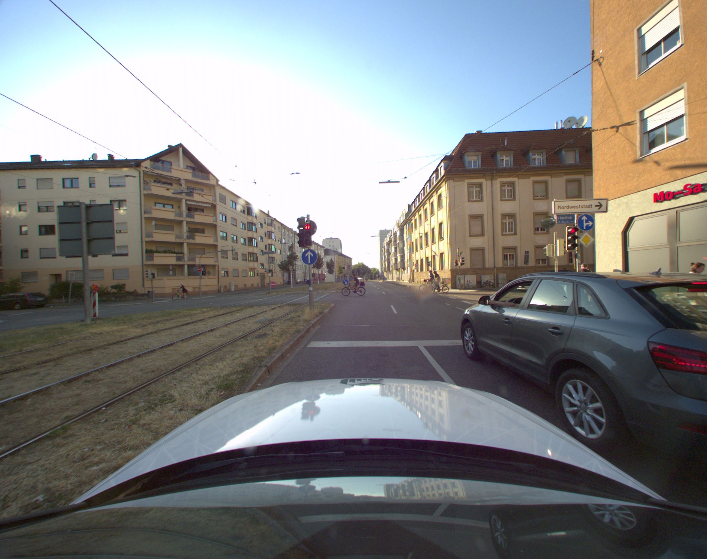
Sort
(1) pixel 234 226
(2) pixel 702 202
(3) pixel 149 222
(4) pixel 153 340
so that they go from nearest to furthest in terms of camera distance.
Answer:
(4) pixel 153 340
(2) pixel 702 202
(3) pixel 149 222
(1) pixel 234 226

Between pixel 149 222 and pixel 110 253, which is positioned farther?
pixel 149 222

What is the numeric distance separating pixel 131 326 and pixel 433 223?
30.6m

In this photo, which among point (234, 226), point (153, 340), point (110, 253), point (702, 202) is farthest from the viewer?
point (234, 226)

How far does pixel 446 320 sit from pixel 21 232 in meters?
49.8

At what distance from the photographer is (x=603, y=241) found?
10461 millimetres

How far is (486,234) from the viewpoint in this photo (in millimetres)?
27167

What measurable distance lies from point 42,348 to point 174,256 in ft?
102

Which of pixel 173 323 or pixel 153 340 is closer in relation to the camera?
pixel 153 340

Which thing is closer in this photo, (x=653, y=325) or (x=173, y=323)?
(x=653, y=325)

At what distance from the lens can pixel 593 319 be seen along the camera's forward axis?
7.78ft

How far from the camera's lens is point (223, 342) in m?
6.29

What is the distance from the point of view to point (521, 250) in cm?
2705

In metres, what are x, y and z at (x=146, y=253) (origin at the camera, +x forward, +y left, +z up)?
(31.27, 25.05, 2.82)

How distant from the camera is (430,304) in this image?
1375cm

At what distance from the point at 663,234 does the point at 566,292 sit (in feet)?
31.2

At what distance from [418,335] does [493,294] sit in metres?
2.96

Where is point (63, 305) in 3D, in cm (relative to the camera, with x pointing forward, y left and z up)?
(2567, 2859, -260)

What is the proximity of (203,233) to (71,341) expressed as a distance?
113 ft

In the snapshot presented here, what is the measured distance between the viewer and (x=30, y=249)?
1258 inches

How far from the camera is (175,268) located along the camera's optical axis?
34.5 meters

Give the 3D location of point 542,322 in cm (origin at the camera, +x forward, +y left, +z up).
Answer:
(290, -202, -49)

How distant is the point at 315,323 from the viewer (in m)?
8.44
